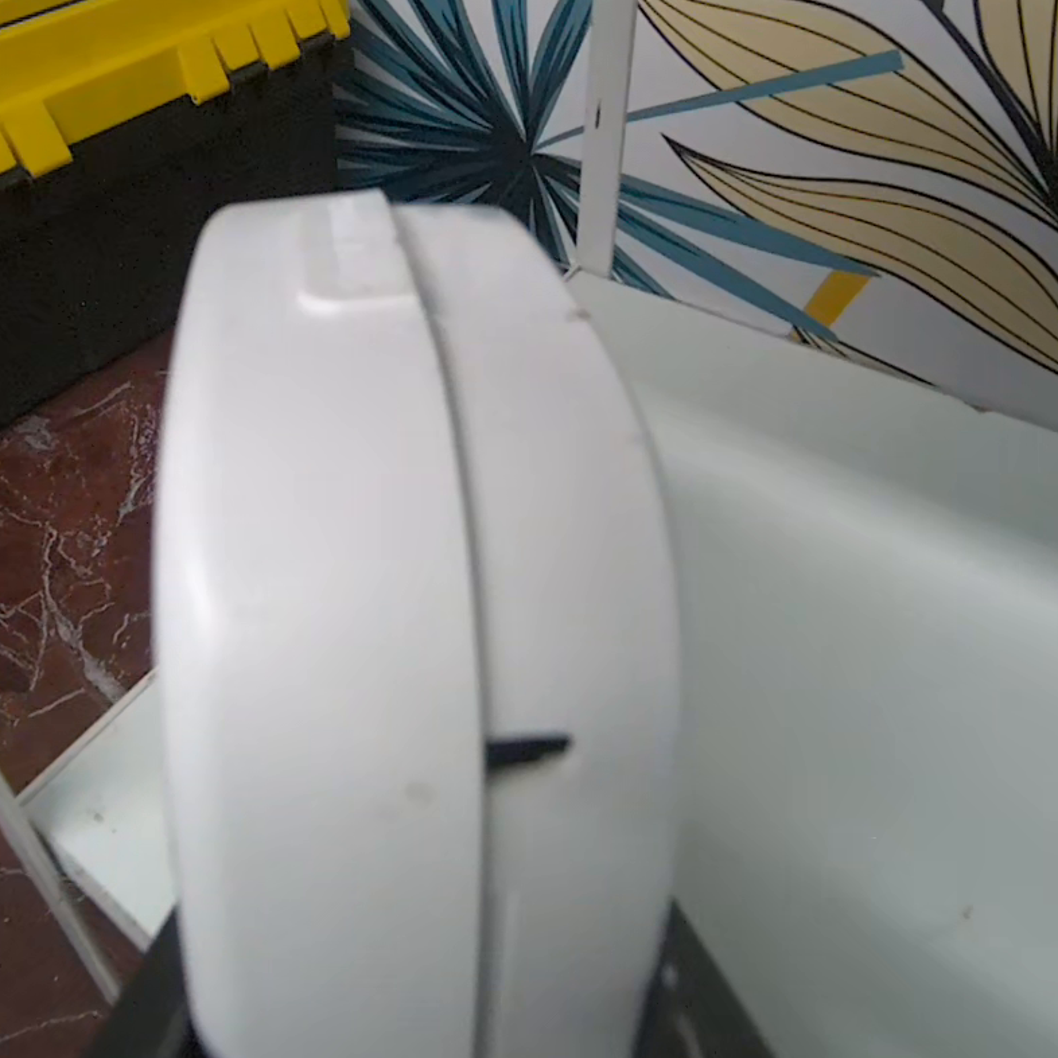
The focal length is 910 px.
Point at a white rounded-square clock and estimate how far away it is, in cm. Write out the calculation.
Pixel: (408, 660)
Endpoints: (161, 710), (680, 666)
Span in the image = sqrt((680 - 161)^2 + (710 - 666)^2) = 521 px
True span: about 3.7 cm
Distance = focal length * true span / span in the image = 910 * 3.7 / 521 = 6.5 cm
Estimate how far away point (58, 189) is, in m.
0.442
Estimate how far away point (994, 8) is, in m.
0.415
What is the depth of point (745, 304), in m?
0.561
